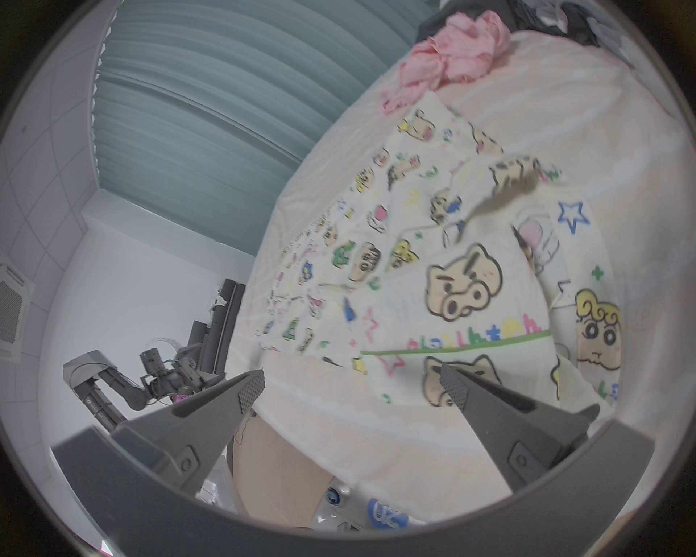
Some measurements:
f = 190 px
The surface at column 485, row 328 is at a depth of 3.3 inches.
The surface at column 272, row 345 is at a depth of 13.4 inches.
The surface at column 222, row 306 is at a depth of 81.4 inches.
